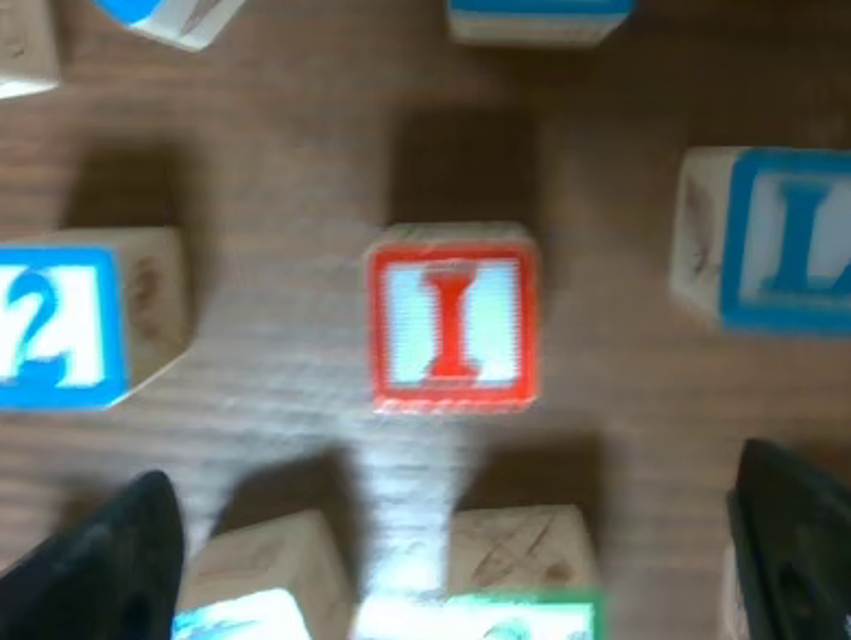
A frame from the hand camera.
- In a left-right mirrored copy of the photo, which side of the wooden cube at pixel (265, 593) is the block at pixel (795, 217) on, left or right?
= left
- For a loop over y counting down from height-1 in top-left-origin pixel coordinates, which is reached first, the block at pixel (795, 217) or the wooden cube at pixel (265, 593)?
= the wooden cube
- In top-left-origin pixel coordinates, is the y of the wooden cube at pixel (265, 593) minus the y of the block at pixel (795, 217) negative or positive?
= positive
- For a narrow frame that holds only half the photo, right or left, which half should go in so the wooden cube at pixel (265, 593) is excluded?
= right
